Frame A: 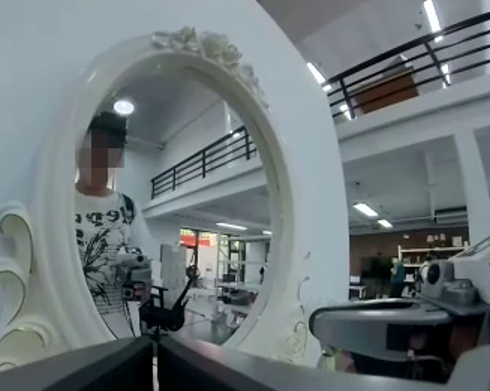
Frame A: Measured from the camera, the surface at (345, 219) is 1.103 m away.
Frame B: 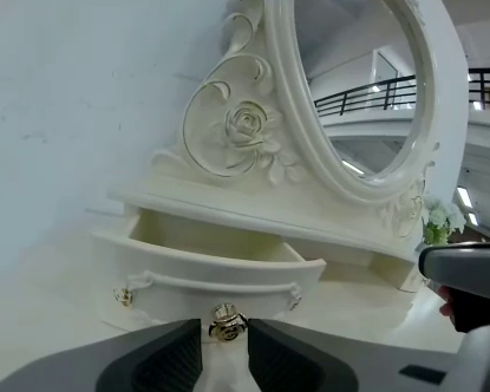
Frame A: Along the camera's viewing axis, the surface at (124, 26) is 0.355 m out.
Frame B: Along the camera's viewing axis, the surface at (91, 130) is 0.239 m out.
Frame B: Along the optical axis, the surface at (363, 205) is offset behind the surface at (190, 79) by 0.089 m.
